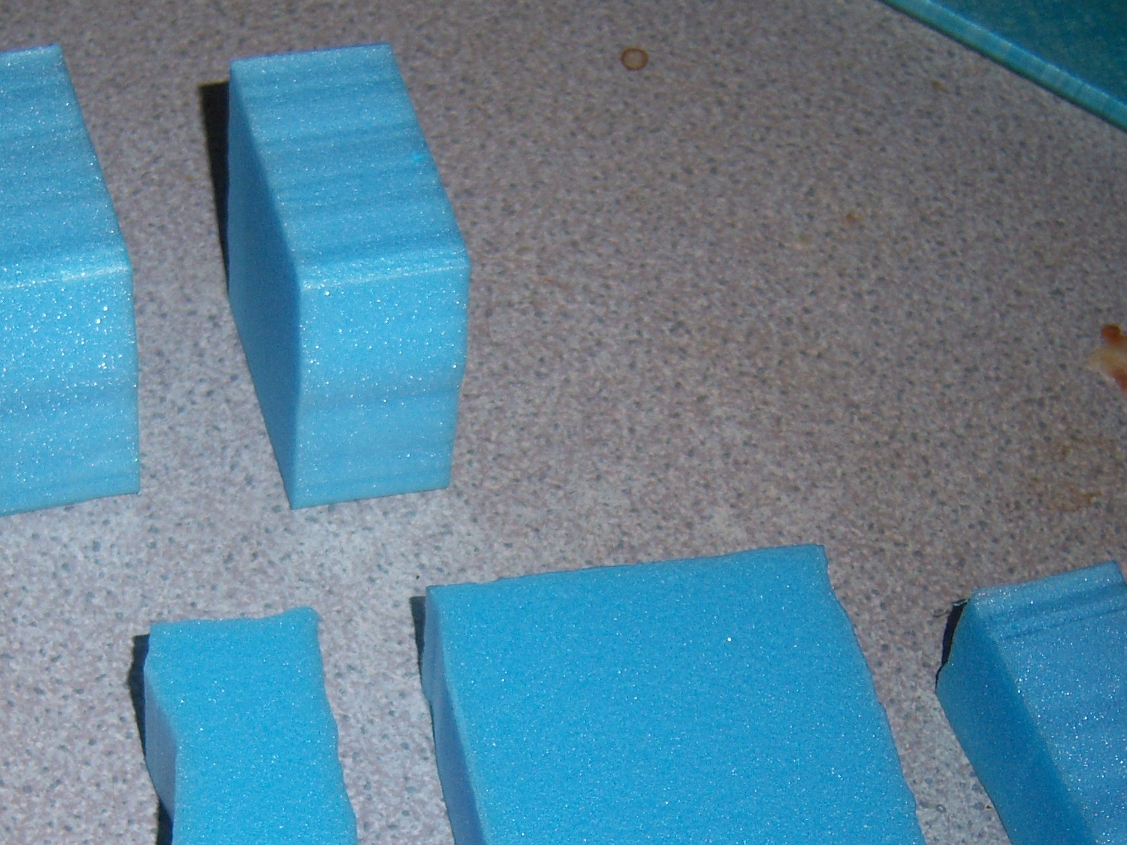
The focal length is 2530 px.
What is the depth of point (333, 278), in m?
0.515
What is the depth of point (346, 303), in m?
0.515
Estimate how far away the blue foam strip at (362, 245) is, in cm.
53.2
